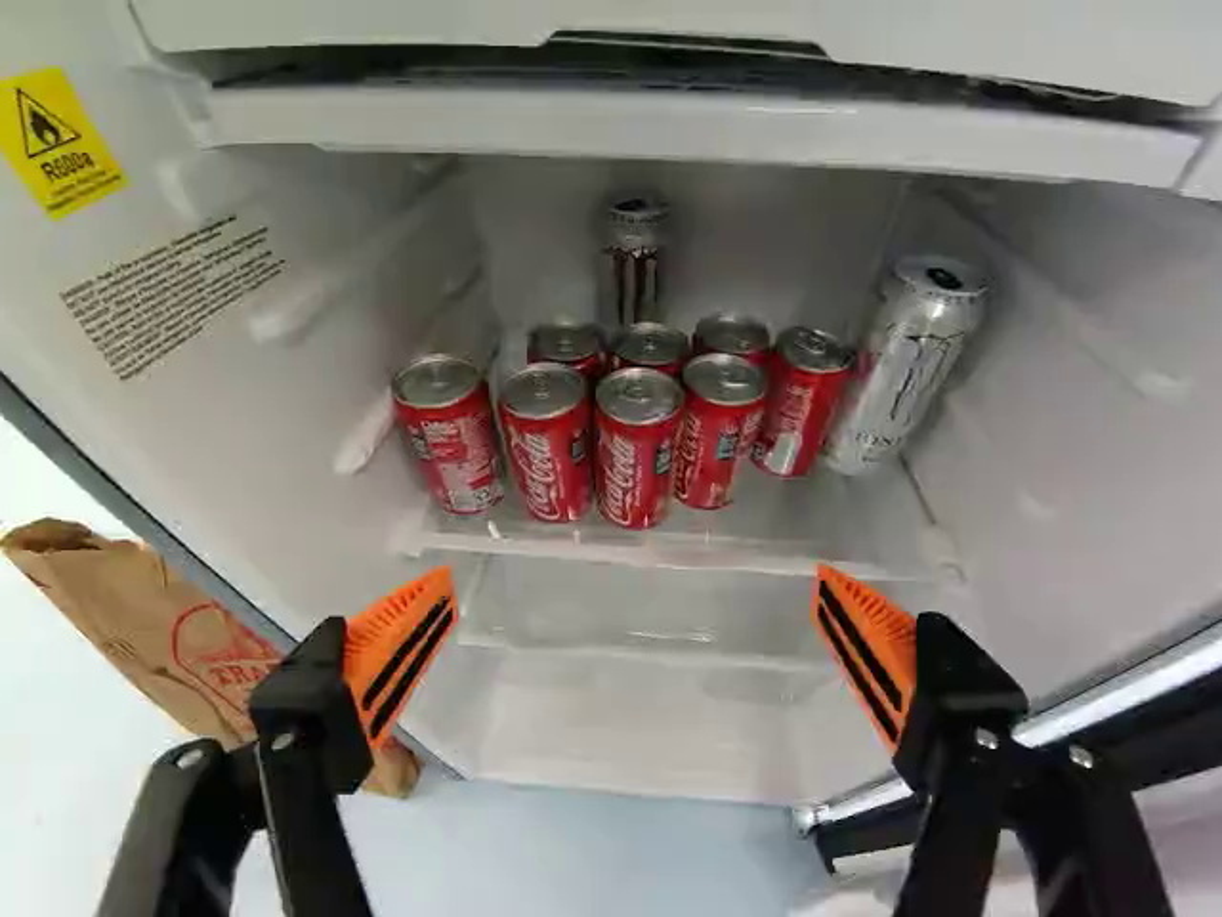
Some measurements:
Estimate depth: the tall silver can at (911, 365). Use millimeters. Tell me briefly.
The camera sees the tall silver can at (911, 365) at a depth of 293 mm.
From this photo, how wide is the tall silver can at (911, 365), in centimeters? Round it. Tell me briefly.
The estimated width of the tall silver can at (911, 365) is 6 cm.
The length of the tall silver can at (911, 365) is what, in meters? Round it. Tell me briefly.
A ruler laid along the tall silver can at (911, 365) would read about 0.15 m.
